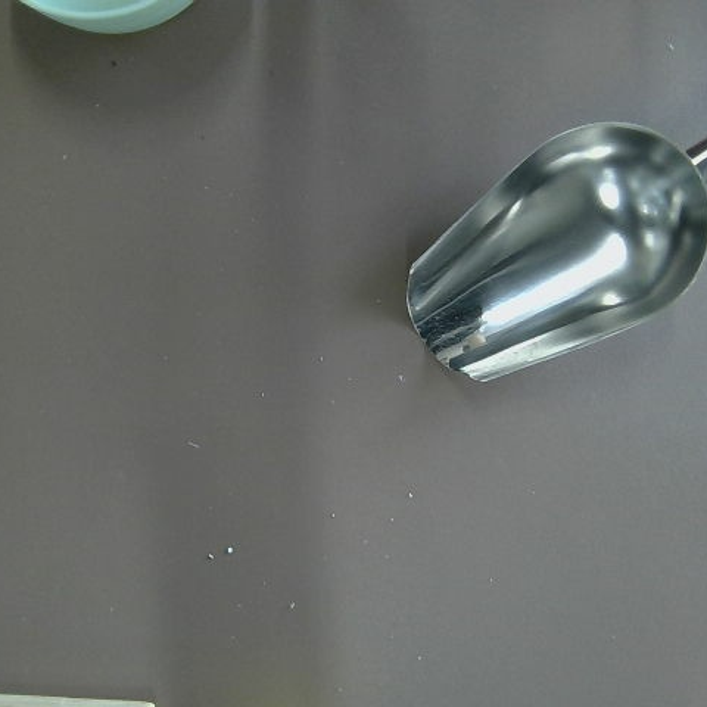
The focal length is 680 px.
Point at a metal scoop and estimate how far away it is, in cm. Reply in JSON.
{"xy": [588, 239], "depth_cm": 33.3}
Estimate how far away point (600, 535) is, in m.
0.357
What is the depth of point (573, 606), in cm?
35.8
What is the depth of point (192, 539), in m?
0.371
